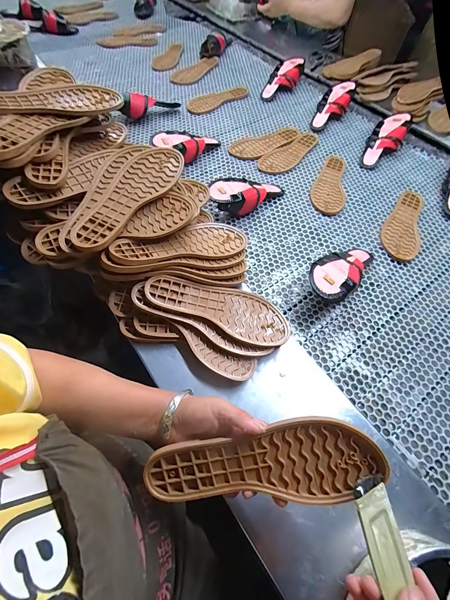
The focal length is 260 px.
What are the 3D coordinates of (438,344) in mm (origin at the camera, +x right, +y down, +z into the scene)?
(407, 84, 501)

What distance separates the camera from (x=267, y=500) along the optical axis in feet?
1.168

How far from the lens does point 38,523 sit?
7.03 inches

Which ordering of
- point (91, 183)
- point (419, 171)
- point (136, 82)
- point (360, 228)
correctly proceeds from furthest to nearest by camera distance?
point (136, 82) > point (419, 171) > point (360, 228) > point (91, 183)

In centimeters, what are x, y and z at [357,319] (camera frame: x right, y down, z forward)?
(26.4, 3.9, 52.5)

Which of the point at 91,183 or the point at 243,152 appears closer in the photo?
the point at 91,183

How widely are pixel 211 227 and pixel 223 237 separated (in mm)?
33

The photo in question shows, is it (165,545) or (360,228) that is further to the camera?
(360,228)

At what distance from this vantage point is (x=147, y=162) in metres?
0.475

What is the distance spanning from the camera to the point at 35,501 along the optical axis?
18.4 cm

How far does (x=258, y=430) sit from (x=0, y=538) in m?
0.201

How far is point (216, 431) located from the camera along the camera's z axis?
290 mm

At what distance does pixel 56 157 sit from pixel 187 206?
8.80 inches

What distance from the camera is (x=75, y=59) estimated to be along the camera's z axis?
98.6 centimetres

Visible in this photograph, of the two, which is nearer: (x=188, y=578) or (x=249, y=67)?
(x=188, y=578)

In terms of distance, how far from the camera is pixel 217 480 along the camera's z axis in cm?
28.9

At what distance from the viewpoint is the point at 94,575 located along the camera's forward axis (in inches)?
6.83

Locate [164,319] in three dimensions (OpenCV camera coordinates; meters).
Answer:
(-0.103, 0.034, 0.448)

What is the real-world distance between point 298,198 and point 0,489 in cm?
73.6

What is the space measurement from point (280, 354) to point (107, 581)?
1.140 ft

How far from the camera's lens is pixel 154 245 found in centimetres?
45.4

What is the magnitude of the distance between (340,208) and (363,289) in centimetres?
24.1

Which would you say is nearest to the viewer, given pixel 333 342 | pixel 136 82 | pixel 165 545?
pixel 165 545
